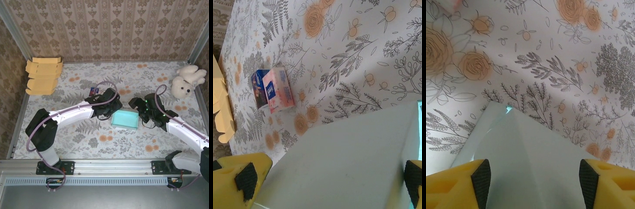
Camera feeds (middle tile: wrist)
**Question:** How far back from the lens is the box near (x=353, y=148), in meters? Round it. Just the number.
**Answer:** 0.12

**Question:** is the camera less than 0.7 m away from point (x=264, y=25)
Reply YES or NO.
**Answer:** YES

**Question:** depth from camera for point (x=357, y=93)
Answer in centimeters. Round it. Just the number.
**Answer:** 21

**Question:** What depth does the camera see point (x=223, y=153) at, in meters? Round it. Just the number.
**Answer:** 0.73

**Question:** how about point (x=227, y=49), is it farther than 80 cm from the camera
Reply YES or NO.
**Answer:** NO

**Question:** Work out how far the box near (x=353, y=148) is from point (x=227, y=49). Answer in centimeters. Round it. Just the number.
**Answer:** 58

